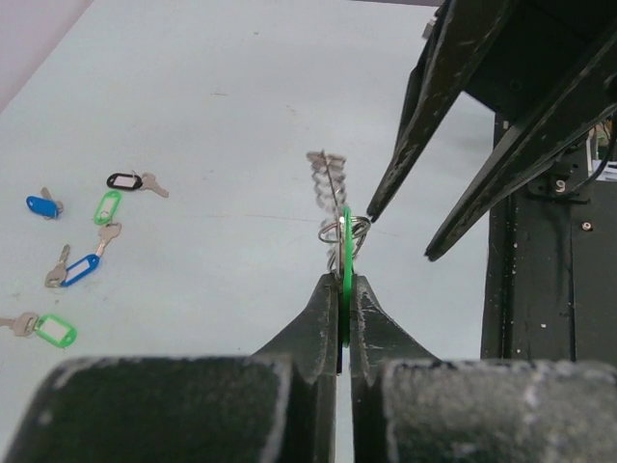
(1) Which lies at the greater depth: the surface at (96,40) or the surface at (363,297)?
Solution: the surface at (96,40)
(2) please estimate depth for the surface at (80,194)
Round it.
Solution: ~0.55 metres
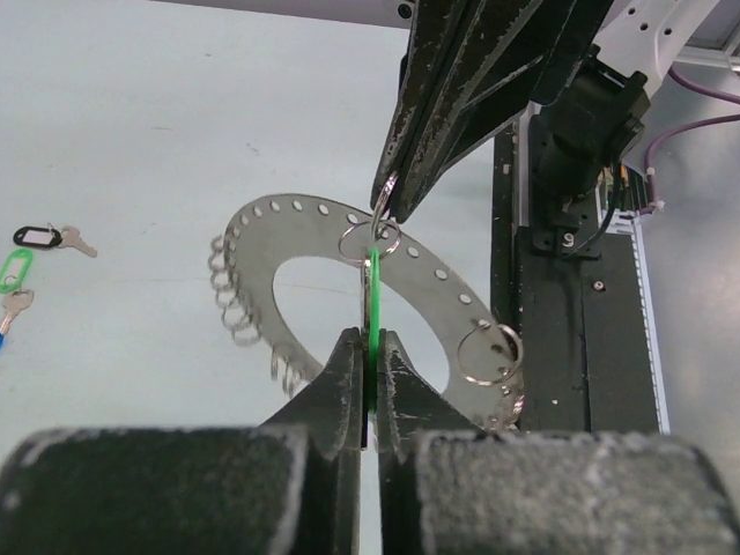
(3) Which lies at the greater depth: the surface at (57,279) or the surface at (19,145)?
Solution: the surface at (19,145)
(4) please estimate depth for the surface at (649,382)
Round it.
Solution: ~0.43 metres
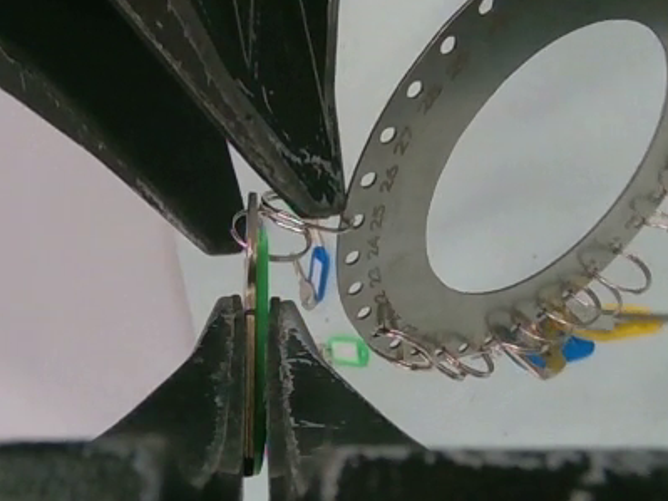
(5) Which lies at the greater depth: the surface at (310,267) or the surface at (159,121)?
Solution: the surface at (310,267)
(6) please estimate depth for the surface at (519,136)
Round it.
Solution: ~0.45 metres
